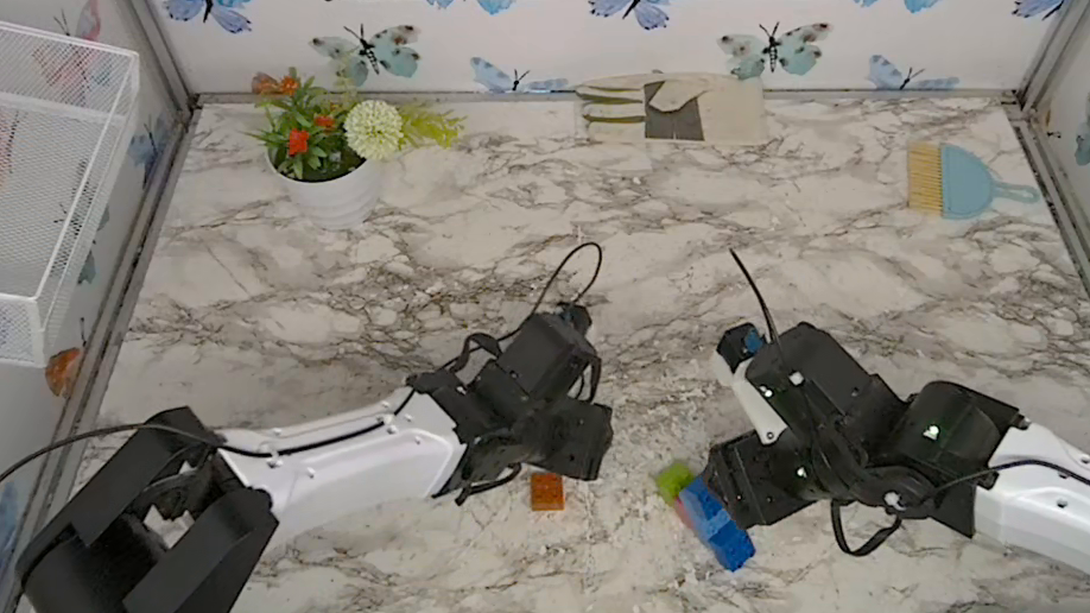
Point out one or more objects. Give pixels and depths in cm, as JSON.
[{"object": "white flower pot plant", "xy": [324, 146], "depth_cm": 98.7}]
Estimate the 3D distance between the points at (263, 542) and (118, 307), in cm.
74.4
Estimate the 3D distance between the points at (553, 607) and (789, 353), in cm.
37.8
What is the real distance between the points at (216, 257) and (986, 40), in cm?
102.5
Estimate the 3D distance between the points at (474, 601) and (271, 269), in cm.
45.4
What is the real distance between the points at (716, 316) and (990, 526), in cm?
49.4
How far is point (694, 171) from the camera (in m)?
1.160
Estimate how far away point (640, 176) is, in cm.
115.3
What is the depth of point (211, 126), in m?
1.210
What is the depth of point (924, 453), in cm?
54.8
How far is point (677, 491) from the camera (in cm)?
85.2
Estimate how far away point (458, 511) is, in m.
0.879
